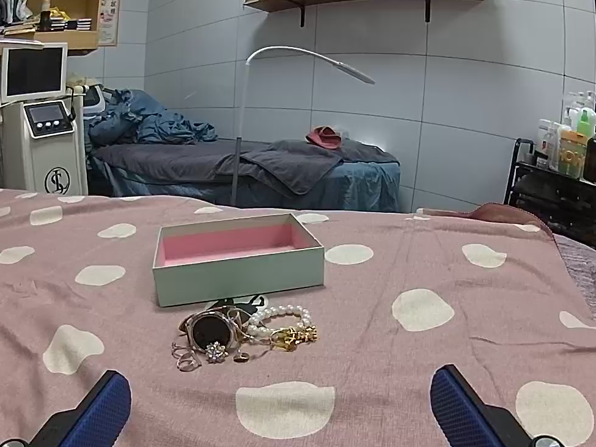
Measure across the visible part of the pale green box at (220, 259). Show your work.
Actual size ≈ 19.4 cm
Endpoints: (153, 268), (323, 247)
Size in the image = sqrt((323 - 153)^2 + (268 - 247)^2) = 171 px
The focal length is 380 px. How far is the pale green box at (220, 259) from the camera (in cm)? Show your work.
Depth = focal length * actual size / size in the image = 380 * 19.4 / 171 = 43.1 cm
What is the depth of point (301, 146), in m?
1.20
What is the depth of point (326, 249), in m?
0.55
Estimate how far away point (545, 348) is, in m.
0.28
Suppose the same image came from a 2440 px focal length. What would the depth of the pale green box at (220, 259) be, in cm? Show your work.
Depth = focal length * actual size / size in the image = 2440 * 19.4 / 171 = 276.8 cm
